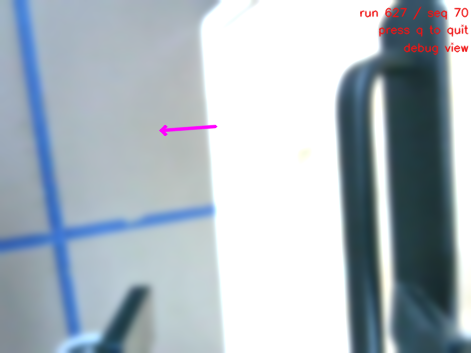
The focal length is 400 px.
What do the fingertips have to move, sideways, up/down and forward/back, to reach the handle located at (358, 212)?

0.030 m right, 0.038 m up and 0.009 m back in the hand's frame.

